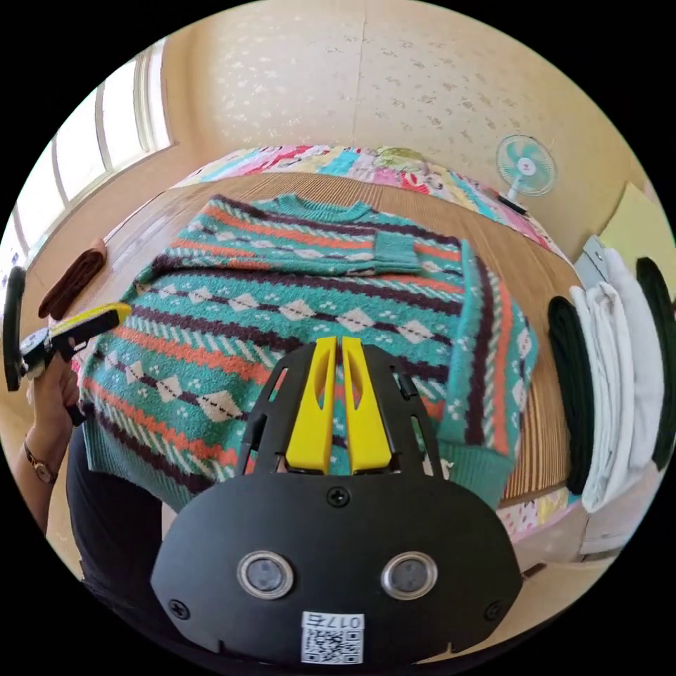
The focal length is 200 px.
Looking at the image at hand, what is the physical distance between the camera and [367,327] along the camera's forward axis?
0.243 metres

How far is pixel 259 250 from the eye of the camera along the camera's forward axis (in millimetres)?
304

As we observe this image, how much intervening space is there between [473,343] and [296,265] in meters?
0.265

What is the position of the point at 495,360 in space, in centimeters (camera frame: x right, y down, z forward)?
(20.3, 2.0, 21.1)

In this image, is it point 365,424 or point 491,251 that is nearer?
point 365,424

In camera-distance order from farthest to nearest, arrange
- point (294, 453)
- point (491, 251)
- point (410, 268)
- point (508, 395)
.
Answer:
point (491, 251), point (410, 268), point (508, 395), point (294, 453)

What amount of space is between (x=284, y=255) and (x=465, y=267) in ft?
0.967

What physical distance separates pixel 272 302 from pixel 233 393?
13.1 cm

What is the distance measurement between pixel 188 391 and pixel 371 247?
1.133ft

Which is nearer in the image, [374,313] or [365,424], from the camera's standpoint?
[365,424]

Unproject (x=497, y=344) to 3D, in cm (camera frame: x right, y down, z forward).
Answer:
(21.3, -0.1, 21.8)

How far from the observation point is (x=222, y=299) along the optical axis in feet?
0.829

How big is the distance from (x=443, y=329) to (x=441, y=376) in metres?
0.070

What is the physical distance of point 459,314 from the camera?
0.250m

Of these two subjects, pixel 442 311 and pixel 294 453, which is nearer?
pixel 294 453

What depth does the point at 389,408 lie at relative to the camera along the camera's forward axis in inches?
3.01

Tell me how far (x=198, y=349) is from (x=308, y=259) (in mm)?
207

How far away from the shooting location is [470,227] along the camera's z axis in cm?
46.2

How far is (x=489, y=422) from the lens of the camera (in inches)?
6.87

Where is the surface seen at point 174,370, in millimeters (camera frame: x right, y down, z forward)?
(-197, 30, 189)

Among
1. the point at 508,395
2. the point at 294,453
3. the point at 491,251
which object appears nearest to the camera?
the point at 294,453

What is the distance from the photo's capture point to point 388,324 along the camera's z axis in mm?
245

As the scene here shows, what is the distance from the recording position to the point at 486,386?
0.192 metres
